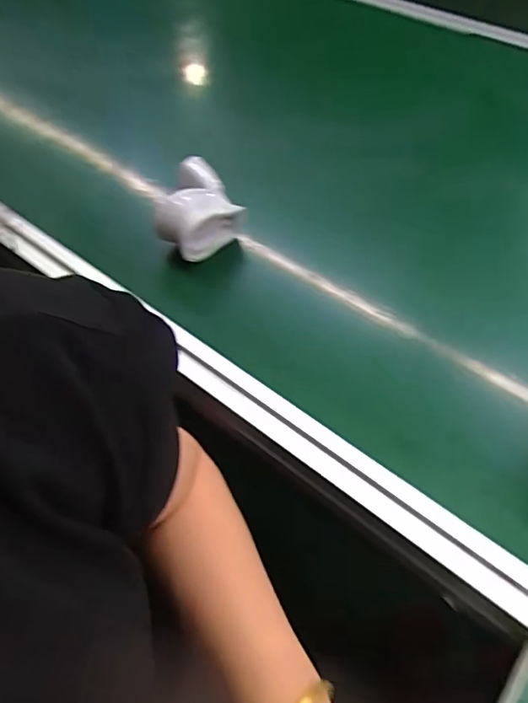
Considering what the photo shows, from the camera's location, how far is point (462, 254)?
1275 mm

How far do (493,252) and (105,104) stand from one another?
94.9cm

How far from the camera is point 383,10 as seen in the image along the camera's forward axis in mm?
872

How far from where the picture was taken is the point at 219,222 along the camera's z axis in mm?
568

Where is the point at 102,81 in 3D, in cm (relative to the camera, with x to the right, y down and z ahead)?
(-31.1, -52.0, 98.4)

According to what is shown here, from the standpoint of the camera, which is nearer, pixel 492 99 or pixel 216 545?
pixel 216 545

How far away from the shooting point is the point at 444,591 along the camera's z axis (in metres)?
0.418

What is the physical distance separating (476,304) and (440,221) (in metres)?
0.270

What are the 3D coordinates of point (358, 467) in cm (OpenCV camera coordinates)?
(8.2, 10.0, 44.1)

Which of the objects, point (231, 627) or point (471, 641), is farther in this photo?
point (471, 641)

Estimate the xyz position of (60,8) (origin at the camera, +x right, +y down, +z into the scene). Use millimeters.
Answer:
(-391, -658, 981)

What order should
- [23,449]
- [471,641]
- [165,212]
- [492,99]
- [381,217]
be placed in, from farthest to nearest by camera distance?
[381,217]
[492,99]
[471,641]
[165,212]
[23,449]

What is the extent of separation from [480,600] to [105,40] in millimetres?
1073

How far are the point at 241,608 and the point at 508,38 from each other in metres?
0.949

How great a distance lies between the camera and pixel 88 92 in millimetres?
1013

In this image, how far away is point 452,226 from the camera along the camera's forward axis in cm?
122.1

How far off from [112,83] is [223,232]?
0.591 meters

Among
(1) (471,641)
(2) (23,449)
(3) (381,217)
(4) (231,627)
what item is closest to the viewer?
(2) (23,449)

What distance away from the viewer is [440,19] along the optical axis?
33.99 inches

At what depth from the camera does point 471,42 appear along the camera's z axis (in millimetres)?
841

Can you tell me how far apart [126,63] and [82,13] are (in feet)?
0.460

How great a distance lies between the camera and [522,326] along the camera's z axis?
137.3 cm

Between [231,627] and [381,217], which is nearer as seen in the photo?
[231,627]
